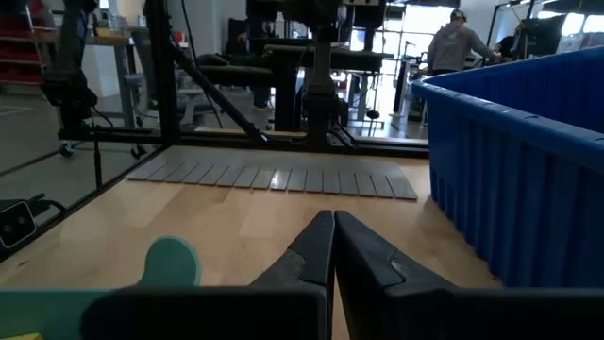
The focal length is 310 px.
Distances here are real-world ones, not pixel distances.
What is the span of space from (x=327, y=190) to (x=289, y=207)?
0.300 ft

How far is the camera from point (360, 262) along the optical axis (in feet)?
0.23

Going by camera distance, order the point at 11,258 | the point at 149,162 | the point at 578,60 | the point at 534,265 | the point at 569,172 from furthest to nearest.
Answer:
1. the point at 149,162
2. the point at 578,60
3. the point at 11,258
4. the point at 534,265
5. the point at 569,172

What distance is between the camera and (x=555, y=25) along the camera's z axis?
3.35 metres

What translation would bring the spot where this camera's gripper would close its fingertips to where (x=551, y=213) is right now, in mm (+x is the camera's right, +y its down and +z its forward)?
(186, 15, 131)

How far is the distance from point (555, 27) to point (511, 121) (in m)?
4.34

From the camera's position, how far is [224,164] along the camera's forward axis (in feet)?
2.08

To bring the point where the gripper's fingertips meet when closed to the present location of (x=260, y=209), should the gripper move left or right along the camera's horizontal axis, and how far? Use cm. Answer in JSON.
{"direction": "left", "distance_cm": 7.7}

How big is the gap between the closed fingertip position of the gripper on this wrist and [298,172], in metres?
0.51

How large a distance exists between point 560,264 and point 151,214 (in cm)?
46.6

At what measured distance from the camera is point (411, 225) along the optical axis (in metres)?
0.45

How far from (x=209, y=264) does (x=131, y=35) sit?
115.20 inches

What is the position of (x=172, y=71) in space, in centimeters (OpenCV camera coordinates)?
(-30.7, -23.2, 70.6)

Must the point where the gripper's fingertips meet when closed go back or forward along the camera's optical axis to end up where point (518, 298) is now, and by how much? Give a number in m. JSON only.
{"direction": "back", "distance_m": 0.074}

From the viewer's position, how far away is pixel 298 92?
1187 millimetres

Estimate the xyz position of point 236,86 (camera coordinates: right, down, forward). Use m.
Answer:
(-0.265, -0.330, 1.190)

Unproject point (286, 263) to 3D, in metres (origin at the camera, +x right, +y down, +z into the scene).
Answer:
(-0.004, 0.021, 0.068)

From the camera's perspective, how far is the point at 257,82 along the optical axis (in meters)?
1.16

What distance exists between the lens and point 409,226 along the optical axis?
448 mm

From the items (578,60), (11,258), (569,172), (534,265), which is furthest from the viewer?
(578,60)

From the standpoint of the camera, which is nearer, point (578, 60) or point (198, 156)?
point (578, 60)

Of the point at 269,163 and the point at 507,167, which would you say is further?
the point at 269,163

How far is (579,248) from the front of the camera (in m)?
0.22

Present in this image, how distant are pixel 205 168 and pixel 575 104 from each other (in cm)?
67.1

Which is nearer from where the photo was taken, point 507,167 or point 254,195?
point 507,167

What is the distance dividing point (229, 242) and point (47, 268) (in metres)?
0.19

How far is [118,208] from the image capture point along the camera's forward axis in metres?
0.45
